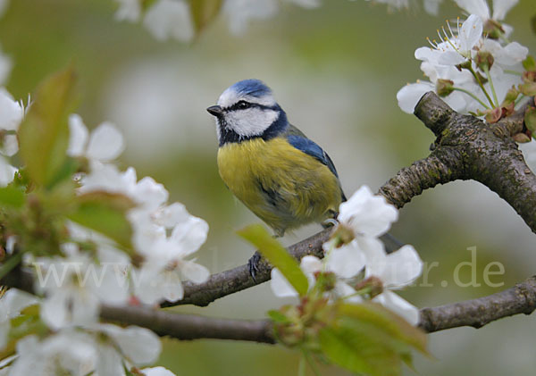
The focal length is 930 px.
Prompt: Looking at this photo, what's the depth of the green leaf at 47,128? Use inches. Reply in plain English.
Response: Looks like 13.9 inches.

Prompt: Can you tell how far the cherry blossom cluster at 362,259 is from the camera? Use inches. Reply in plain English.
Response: That's 16.1 inches.

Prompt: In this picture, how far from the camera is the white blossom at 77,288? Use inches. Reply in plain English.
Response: Around 14.0 inches.

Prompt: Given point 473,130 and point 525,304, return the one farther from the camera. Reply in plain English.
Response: Point 473,130 is the more distant one.

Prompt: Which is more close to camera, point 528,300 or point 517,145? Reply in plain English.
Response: Point 528,300, it seems.

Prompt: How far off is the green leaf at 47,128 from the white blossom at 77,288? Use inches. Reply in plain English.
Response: roughly 2.4 inches

